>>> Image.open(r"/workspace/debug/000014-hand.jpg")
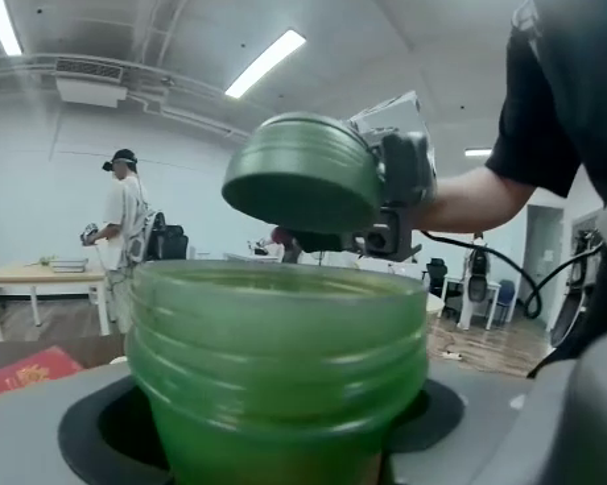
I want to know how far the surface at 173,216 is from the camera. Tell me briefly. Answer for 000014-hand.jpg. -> About 2.82 m from the camera.
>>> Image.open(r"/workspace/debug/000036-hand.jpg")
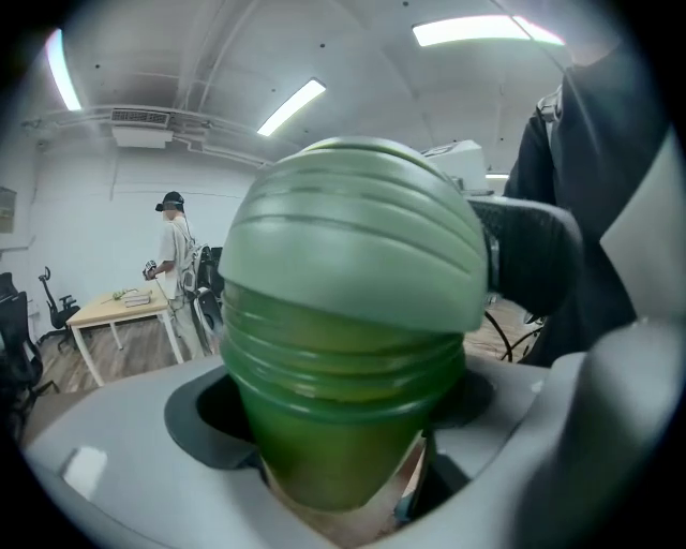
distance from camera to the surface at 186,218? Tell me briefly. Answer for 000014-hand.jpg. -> About 2.99 m.
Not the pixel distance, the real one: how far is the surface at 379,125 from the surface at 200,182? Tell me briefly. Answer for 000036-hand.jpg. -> Around 3.64 m, point to point.
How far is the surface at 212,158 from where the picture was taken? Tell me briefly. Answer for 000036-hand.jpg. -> 2.20 m or so.
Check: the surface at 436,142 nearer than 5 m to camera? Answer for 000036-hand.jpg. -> yes
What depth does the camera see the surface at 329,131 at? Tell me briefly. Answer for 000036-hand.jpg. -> Looks like 2.82 m.
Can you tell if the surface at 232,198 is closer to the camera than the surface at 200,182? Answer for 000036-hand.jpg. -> no
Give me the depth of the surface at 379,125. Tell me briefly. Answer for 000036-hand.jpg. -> Roughly 2.57 m.
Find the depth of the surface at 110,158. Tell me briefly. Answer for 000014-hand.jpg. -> 1.99 m or so.
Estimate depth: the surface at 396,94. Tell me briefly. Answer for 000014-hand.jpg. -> Approximately 2.97 m.
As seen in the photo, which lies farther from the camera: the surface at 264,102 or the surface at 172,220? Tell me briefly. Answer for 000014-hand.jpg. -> The surface at 264,102, I'd say.
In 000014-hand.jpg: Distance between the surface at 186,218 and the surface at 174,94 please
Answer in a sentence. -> It's about 2.06 m.
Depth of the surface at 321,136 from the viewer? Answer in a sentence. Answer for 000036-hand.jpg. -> Its depth is about 3.01 m.
